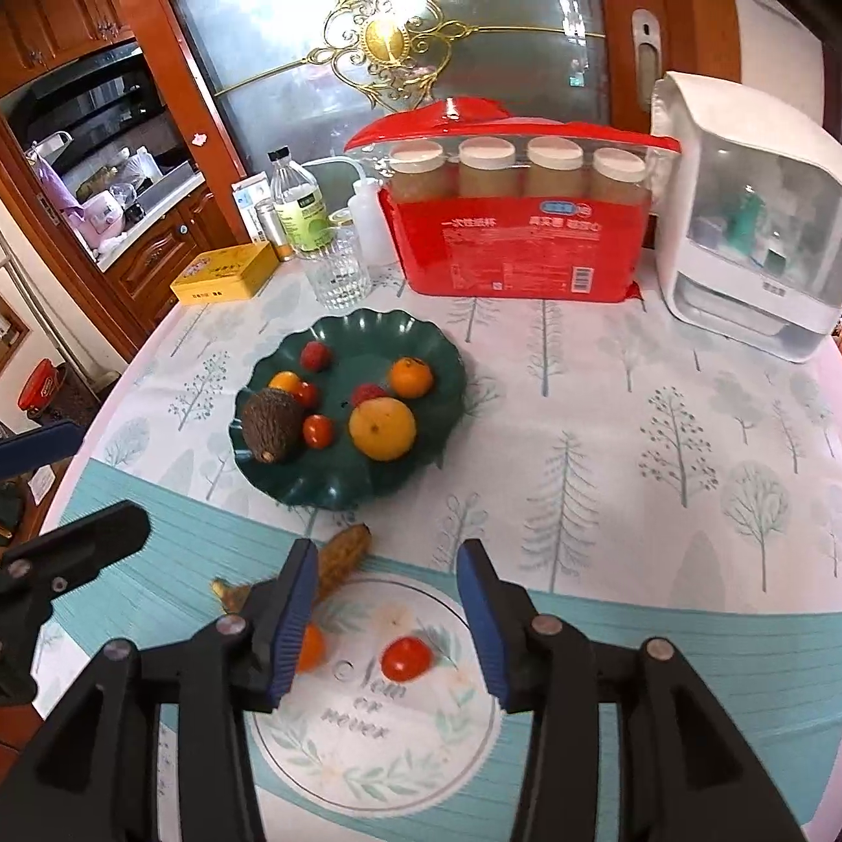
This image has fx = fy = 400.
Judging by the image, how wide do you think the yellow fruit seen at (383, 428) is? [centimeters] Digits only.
5.4
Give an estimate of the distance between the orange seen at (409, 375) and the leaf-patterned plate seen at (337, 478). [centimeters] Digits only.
11.4
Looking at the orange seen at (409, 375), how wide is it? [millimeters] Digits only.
42
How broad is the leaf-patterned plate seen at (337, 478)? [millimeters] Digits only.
240
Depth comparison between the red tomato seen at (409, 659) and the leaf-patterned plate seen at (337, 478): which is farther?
leaf-patterned plate
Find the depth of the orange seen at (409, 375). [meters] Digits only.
0.361
